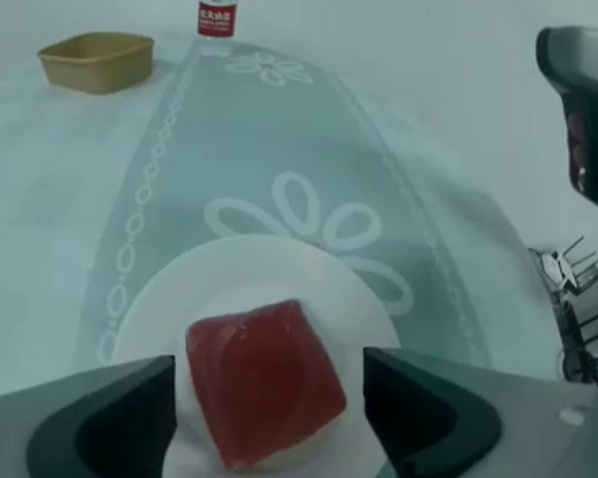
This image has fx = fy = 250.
1. Tell me how far into the scene the small white plate seen at (283, 273) sits, measured from the camera.
(A) 0.24 meters (B) 0.06 meters (C) 0.09 meters (D) 0.15 meters
D
2. Tell me how far into the scene the tan bowl seen at (96, 61) sits, measured from the camera.
(A) 0.18 meters (B) 0.10 meters
A
3. Tell me how far into the scene point (460, 312) sits, measured from the camera.
(A) 0.09 meters (B) 0.19 meters
B
4. Tell me how far into the scene point (342, 380) sits, measured from the camera.
(A) 0.09 meters (B) 0.13 meters
B
5. Tell me how far into the scene point (173, 225) sits, measured from the camera.
(A) 0.02 meters (B) 0.04 meters (C) 0.08 meters (D) 0.15 meters
D
